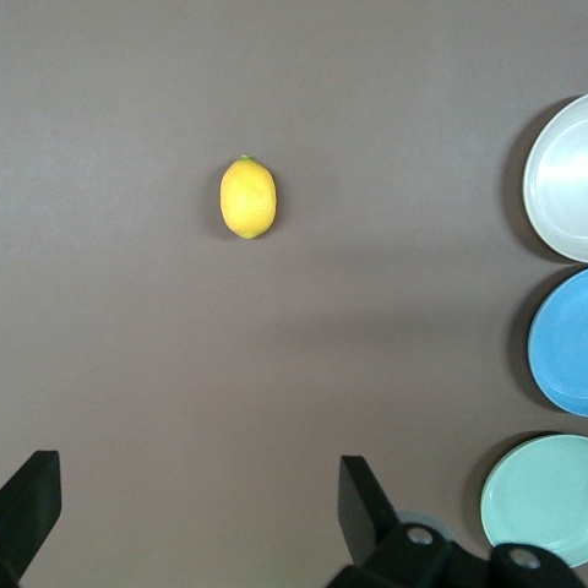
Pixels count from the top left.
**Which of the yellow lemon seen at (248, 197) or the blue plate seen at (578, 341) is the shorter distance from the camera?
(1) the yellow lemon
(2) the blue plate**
(1) the yellow lemon

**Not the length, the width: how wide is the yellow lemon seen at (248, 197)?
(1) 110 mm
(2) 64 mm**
(2) 64 mm

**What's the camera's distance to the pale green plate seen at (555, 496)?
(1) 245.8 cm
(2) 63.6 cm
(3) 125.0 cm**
(2) 63.6 cm

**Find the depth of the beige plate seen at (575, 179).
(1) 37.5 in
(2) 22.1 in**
(2) 22.1 in

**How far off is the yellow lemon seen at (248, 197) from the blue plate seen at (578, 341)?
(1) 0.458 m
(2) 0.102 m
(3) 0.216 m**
(1) 0.458 m

